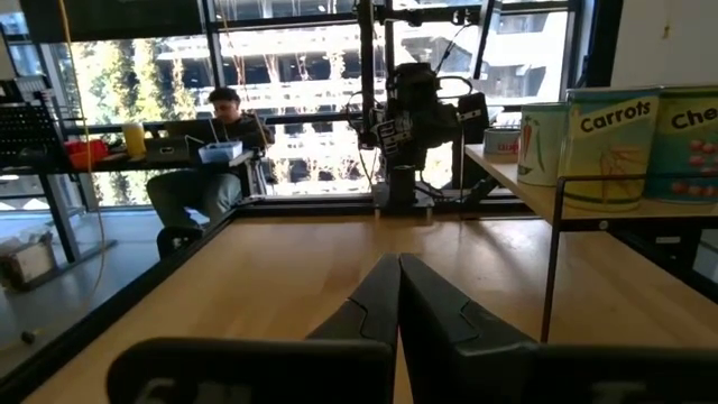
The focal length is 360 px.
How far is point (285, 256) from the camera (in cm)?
59.9
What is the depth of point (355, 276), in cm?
52.0
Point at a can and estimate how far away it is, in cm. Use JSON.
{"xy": [542, 116], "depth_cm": 36.5}
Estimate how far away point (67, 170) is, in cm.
197.6
